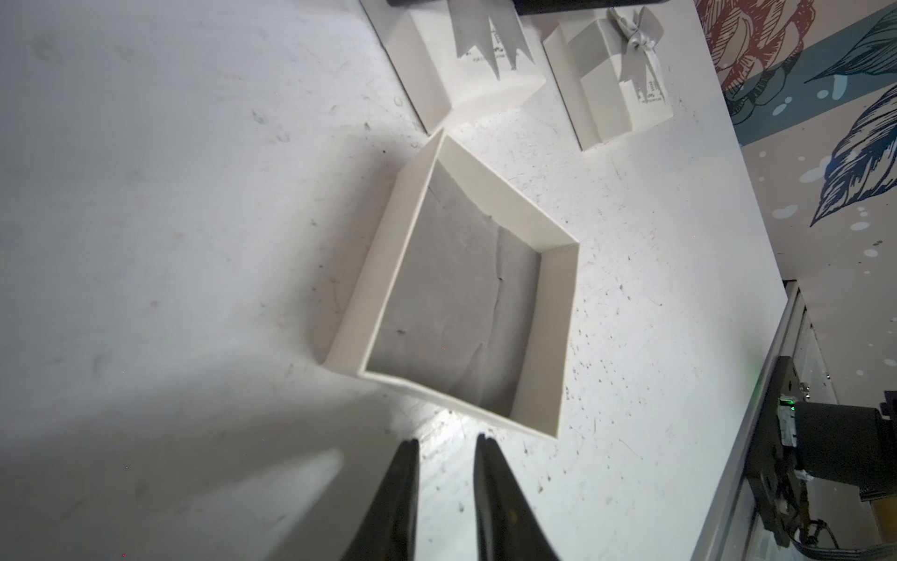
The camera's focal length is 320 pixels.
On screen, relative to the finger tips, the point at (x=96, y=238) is higher.
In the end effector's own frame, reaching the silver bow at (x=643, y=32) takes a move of 12.1 centimetres right, 12.5 centimetres up and 17.3 centimetres forward.
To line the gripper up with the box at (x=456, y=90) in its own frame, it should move 0.4 centimetres right and 9.2 centimetres up.
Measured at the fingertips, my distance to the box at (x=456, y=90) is 12.1 centimetres.
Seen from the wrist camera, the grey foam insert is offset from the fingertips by 0.2 centimetres right.
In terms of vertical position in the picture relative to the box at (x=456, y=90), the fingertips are further down.
